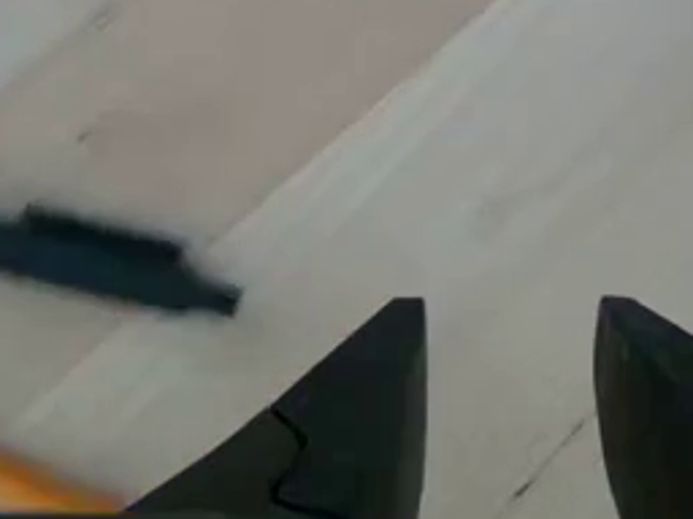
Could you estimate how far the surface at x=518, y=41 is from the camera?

Around 17.7 cm.

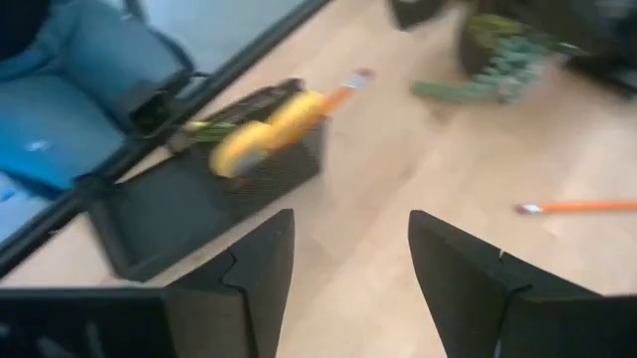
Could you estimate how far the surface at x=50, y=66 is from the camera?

Around 60.8 cm.

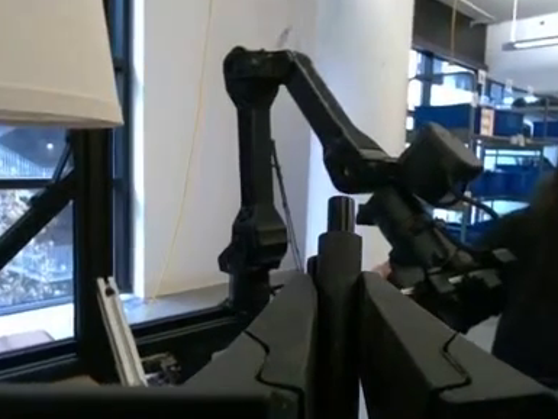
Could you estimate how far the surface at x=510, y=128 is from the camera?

Around 339.7 cm.

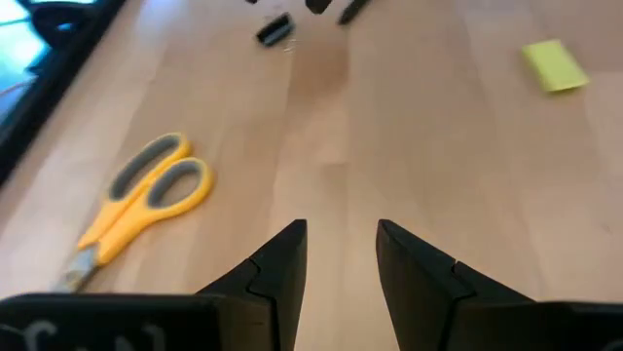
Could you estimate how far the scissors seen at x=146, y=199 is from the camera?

Around 21.0 cm.

